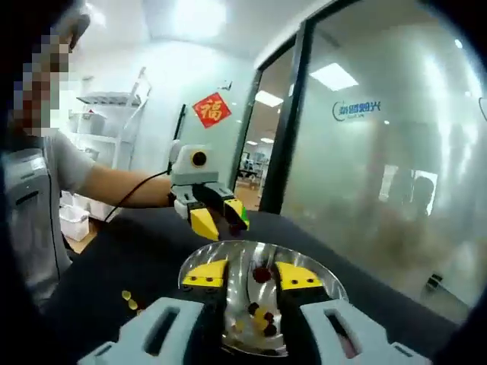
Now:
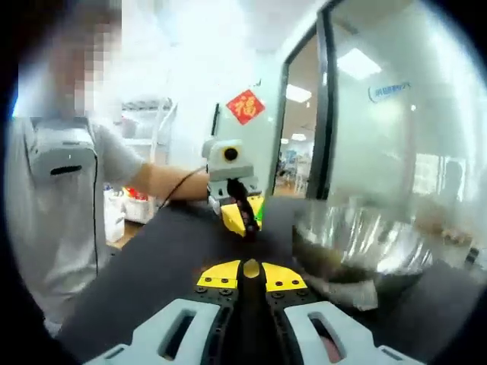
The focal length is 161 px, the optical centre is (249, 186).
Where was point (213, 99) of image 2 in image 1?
[181, 99]
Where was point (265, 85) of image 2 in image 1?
[235, 90]
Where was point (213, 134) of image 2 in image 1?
[176, 137]
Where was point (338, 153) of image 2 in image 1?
[294, 167]
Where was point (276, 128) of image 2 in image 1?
[240, 134]
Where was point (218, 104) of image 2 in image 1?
[184, 105]
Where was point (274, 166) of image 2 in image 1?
[234, 172]
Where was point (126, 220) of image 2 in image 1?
[90, 218]
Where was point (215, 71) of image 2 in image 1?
[188, 71]
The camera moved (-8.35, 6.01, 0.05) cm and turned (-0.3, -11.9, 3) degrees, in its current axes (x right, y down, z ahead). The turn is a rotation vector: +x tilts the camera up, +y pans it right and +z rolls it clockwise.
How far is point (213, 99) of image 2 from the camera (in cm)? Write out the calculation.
In image 1: (181, 99)
Lens distortion: too large to triangulate
Depth ≈ 175.1 cm
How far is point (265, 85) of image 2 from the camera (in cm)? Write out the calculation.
In image 1: (235, 90)
Lens distortion: too large to triangulate
Depth ≈ 169.2 cm
